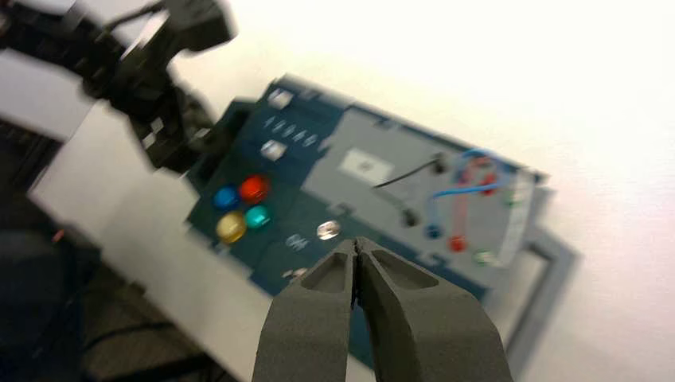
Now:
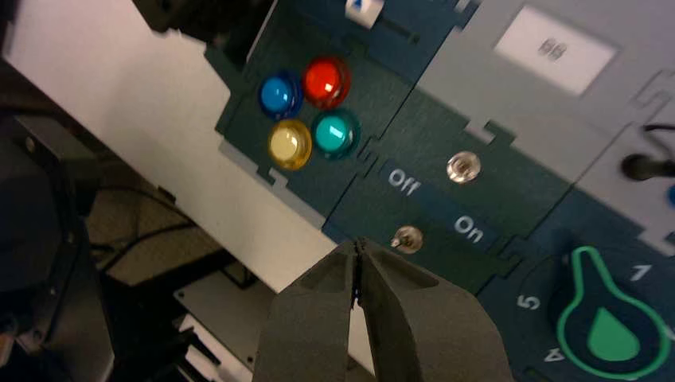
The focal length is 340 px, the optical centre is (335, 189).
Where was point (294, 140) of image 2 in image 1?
[234, 223]
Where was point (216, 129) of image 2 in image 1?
[188, 219]
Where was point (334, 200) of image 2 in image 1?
[258, 258]
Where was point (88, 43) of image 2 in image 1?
[101, 178]
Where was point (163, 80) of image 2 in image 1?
[152, 200]
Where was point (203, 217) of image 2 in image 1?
[171, 300]
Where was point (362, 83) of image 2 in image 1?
[274, 188]
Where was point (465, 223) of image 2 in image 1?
hidden
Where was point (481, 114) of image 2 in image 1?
[336, 200]
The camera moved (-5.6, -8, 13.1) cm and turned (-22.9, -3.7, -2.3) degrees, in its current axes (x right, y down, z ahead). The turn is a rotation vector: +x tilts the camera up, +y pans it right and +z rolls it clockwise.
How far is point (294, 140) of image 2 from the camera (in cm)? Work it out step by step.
Same point in image 1: (234, 223)
Lens distortion: small
Without the rotation = (234, 223) rotated by (22.9, 3.7, 2.3) degrees = (255, 81)
Disparity in y = 81 − 140 = -59 px
Pixels from centre = 81 − 189 = -108 px
Depth = (focal length × move down − pixels from centre × move ahead) / disparity = (340 × (-8) − (-108) × 13.1) / (-59) = (-2720 − (-1414.8)) / (-59) = -1305.2 / (-59) = 22.1 cm
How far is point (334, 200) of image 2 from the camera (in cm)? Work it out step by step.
Same point in image 1: (258, 258)
Lens distortion: small
Without the rotation = (258, 258) rotated by (22.9, 3.7, 2.3) degrees = (281, 118)
Disparity in y = 118 − 200 = -82 px
Pixels from centre = 118 − 189 = -71 px
Depth = (focal length × move down − pixels from centre × move ahead) / disparity = (340 × (-8) − (-71) × 13.1) / (-82) = (-2720 − (-930.1)) / (-82) = -1789.9 / (-82) = 21.8 cm
